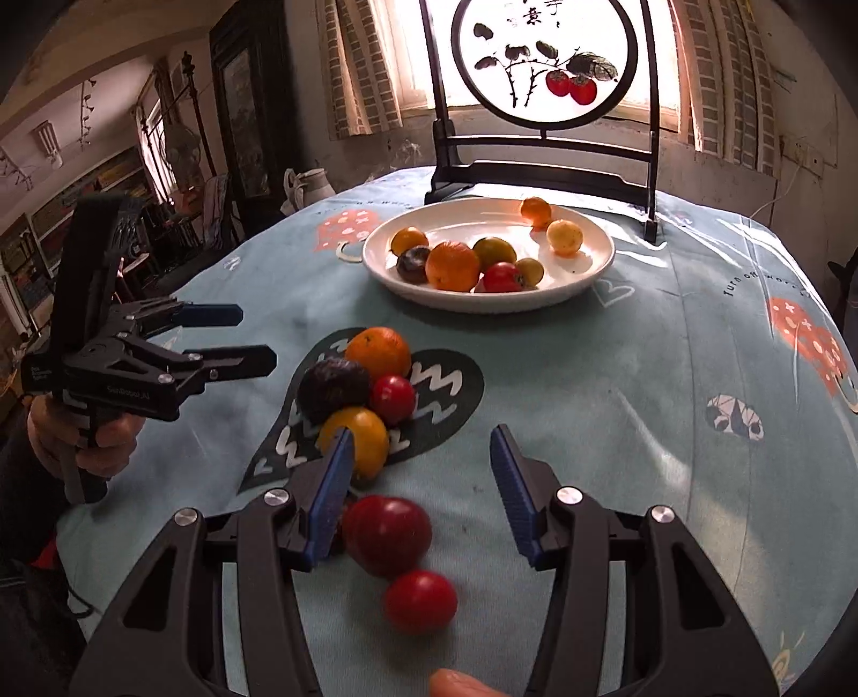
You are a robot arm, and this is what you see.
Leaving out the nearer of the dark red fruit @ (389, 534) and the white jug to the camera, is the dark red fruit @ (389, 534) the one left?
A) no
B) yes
A
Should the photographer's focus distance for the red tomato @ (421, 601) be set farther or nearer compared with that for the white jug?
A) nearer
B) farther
A
